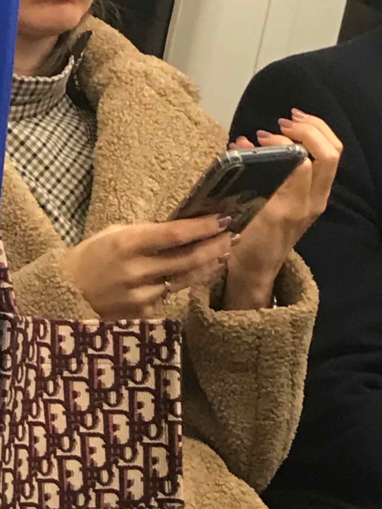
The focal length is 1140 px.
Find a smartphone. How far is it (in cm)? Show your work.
Position in the image: (241, 183)
Edge pixels: (168, 220), (304, 148)
Apparent size = sqrt((304 - 168)^2 + (220 - 148)^2) = 154 px
True size: about 15.0 cm
Depth = focal length * true size / apparent size = 1140 * 15.0 / 154 = 111.0 cm
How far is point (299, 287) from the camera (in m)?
1.352
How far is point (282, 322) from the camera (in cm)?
130.7
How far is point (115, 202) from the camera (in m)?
1.413
